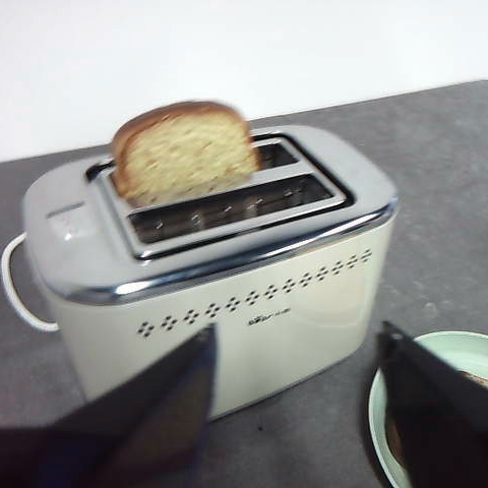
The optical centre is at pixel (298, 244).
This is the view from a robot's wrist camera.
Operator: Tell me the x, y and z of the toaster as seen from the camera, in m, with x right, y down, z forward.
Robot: [-0.016, 0.009, 0.283]
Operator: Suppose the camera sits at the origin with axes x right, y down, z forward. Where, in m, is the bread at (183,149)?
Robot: [-0.081, -0.067, 0.324]
